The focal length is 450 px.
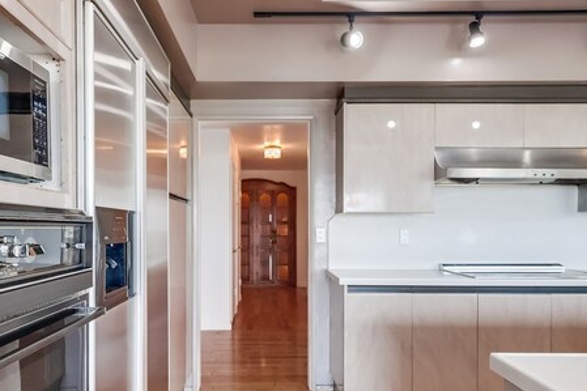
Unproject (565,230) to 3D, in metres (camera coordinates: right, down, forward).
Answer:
(1.87, 0.25, 3.20)

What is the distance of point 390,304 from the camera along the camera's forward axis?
2.61 metres

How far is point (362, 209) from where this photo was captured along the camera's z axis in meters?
2.88

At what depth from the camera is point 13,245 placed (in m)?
0.81

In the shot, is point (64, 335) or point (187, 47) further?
point (187, 47)

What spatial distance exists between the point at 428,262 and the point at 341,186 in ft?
2.74

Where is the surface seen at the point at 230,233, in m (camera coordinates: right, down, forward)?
(-0.70, 0.42, 4.93)

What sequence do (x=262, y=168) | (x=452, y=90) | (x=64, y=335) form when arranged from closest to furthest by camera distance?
1. (x=64, y=335)
2. (x=452, y=90)
3. (x=262, y=168)

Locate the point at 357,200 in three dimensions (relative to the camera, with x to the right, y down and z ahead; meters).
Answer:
(0.40, 0.04, 2.89)

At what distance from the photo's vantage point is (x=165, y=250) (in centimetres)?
208

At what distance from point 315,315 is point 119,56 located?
2.24 metres

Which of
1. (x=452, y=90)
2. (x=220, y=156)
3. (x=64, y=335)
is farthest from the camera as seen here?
(x=220, y=156)

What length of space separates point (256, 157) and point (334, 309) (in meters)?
4.48

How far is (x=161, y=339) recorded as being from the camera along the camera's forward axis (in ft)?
6.55

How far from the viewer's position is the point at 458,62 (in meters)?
2.85

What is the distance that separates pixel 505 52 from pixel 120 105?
237 centimetres

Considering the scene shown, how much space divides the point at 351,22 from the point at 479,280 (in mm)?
1634

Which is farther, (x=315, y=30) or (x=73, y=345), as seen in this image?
(x=315, y=30)

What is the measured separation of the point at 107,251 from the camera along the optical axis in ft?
4.64

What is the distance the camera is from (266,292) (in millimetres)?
7692

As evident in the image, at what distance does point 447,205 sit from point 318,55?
1.35 metres

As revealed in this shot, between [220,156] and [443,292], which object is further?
[220,156]

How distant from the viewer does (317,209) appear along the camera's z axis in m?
3.17
